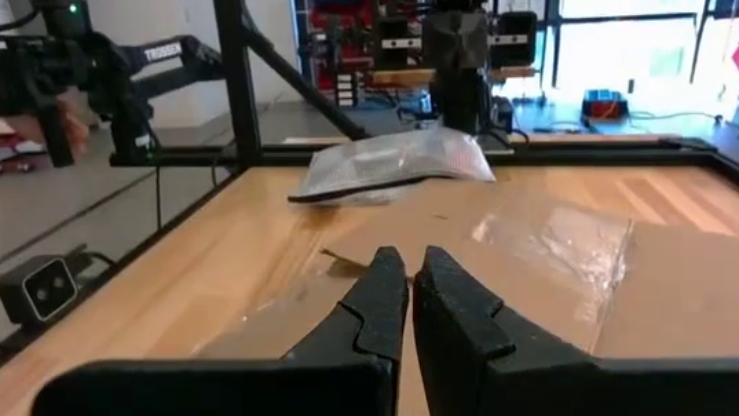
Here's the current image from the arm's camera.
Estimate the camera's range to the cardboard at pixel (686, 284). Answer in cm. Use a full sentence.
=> In this image, the depth of the cardboard at pixel (686, 284) is roughly 38.2 cm.
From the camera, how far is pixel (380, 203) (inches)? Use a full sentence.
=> Looking through the camera, pixel (380, 203) is about 22.8 in away.
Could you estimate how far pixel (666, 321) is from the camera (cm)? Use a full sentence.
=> The z-distance from the camera to pixel (666, 321) is 33.8 cm.
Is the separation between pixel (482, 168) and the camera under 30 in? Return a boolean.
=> true
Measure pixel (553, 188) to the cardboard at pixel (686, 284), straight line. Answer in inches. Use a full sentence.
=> The straight-line distance between pixel (553, 188) and the cardboard at pixel (686, 284) is 10.0 in.
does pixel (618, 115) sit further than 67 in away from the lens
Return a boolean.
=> true
